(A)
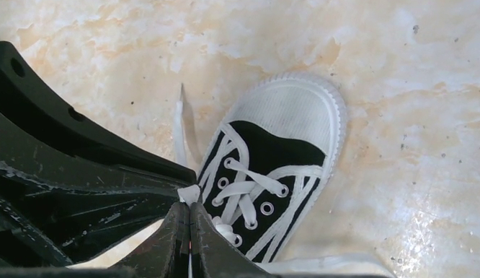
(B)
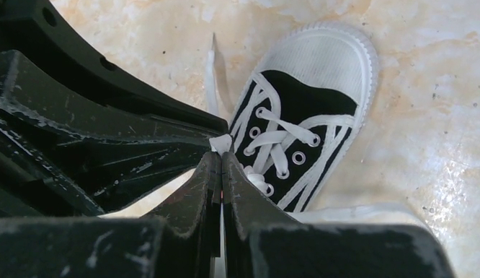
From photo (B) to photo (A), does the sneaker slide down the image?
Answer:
yes
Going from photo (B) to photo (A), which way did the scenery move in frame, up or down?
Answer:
down
